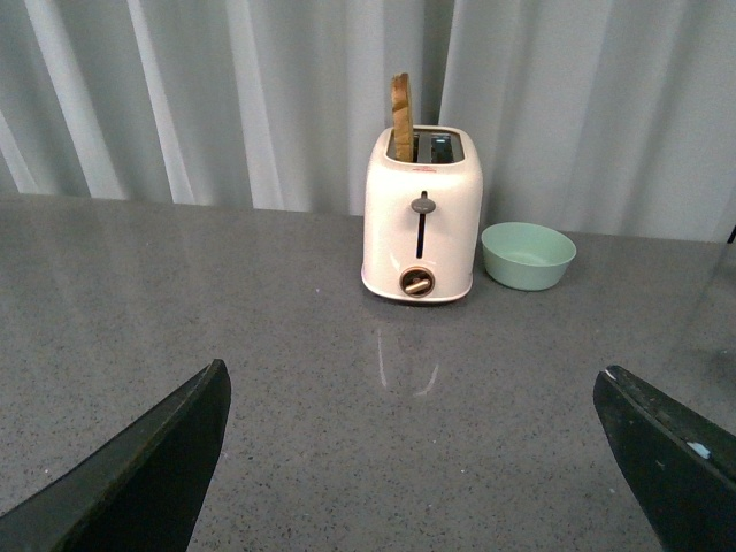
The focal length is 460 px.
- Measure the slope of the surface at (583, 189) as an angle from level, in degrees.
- 88°.
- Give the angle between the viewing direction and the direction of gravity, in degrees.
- 59°.
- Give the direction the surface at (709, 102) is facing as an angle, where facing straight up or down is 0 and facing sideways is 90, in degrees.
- 89°.
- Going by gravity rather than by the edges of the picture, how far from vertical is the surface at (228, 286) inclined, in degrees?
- 90°.
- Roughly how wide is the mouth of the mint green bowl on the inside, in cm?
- 12 centimetres.
